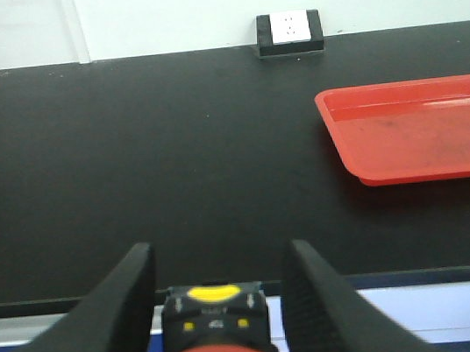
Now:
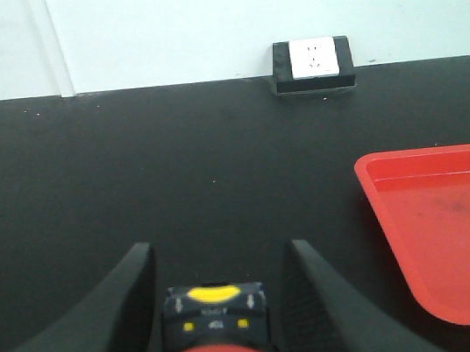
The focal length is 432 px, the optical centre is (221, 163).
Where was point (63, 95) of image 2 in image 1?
[81, 62]
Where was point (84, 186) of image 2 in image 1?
[106, 122]
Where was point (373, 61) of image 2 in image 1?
[340, 32]
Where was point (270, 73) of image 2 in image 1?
[255, 41]
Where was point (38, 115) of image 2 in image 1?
[61, 77]
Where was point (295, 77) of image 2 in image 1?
[274, 42]
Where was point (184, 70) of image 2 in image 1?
[183, 40]
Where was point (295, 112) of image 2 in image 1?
[275, 69]
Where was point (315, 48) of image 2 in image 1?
[291, 19]
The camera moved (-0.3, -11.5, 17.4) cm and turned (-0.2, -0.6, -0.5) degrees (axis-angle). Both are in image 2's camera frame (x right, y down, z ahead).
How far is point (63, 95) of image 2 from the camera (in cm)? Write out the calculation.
Same point in image 1: (81, 62)
Lens distortion: small
Corrected for the turn = (81, 62) rotated by (0.2, 0.6, 0.5) degrees = (87, 60)
Shift in y = 60 - 95 = -35 px
Pixels from centre = 60 - 163 = -103 px
Depth = (focal length * move down - pixels from centre * move ahead) / shift = (432 * (-11.5) - (-103) * 17.4) / (-35) = (-4968 - (-1792.2)) / (-35) = -3175.8 / (-35) = 90.7 cm
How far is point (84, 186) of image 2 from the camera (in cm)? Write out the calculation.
Same point in image 1: (106, 122)
Lens distortion: small
Corrected for the turn = (106, 122) rotated by (0.2, 0.6, 0.5) degrees = (111, 120)
Shift in y = 120 - 186 = -66 px
Pixels from centre = 120 - 163 = -43 px
Depth = (focal length * move down - pixels from centre * move ahead) / shift = (432 * (-11.5) - (-43) * 17.4) / (-66) = (-4968 - (-748.2)) / (-66) = -4219.8 / (-66) = 63.9 cm
